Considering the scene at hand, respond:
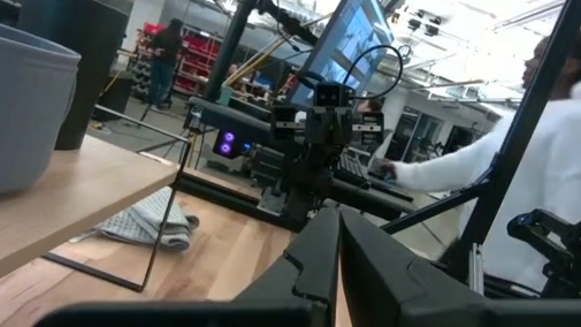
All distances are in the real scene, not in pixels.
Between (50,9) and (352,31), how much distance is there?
952mm

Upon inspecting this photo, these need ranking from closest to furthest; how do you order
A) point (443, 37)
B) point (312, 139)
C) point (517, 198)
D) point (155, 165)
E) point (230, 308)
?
point (230, 308)
point (155, 165)
point (312, 139)
point (517, 198)
point (443, 37)

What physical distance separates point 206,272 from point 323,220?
0.457 m

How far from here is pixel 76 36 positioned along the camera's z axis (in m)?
0.294

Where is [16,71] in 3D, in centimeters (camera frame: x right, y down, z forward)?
(-13.7, -4.6, 19.0)

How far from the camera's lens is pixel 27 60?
19.2 cm

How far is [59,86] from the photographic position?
0.719ft

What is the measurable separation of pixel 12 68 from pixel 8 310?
0.828 feet

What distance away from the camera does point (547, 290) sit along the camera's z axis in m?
0.820

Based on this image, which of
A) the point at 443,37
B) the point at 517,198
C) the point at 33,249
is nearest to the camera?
the point at 33,249

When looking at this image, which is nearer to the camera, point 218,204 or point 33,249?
point 33,249

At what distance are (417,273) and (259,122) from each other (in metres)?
1.137

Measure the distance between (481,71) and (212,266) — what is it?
16.590ft

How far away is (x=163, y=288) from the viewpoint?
448mm

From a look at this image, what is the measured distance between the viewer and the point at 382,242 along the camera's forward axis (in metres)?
0.081

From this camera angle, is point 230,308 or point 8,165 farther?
point 8,165

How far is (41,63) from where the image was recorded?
0.200 meters

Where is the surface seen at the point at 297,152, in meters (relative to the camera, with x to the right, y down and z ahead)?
(0.016, -0.023, 0.798)

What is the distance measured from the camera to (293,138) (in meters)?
0.764

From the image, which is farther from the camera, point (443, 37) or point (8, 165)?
point (443, 37)

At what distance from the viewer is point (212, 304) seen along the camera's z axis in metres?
0.036

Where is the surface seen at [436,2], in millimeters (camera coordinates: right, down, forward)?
(1858, -2038, 4614)

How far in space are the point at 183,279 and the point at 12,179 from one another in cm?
30.1
